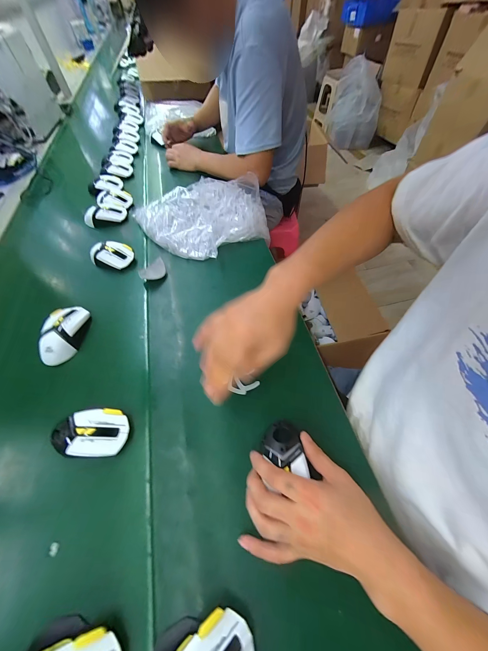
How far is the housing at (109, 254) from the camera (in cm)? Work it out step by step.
Endpoints: (90, 250), (134, 260)
True size ≈ 10.9 cm
Apparent size = sqrt((134 - 90)^2 + (260 - 250)^2) = 45 px
Focal length ≈ 230 px
Distance from the camera = focal length * true size / apparent size = 230 * 10.9 / 45 = 55.7 cm
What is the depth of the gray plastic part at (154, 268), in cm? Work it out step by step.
Endpoints: (141, 279), (164, 263)
True size ≈ 6.4 cm
Apparent size = sqrt((164 - 141)^2 + (279 - 263)^2) = 28 px
Distance from the camera = focal length * true size / apparent size = 230 * 6.4 / 28 = 52.6 cm
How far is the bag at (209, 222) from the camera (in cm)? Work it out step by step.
Endpoints: (136, 221), (260, 190)
True size ≈ 34.7 cm
Apparent size = sqrt((260 - 136)^2 + (221 - 190)^2) = 128 px
Distance from the camera = focal length * true size / apparent size = 230 * 34.7 / 128 = 62.4 cm
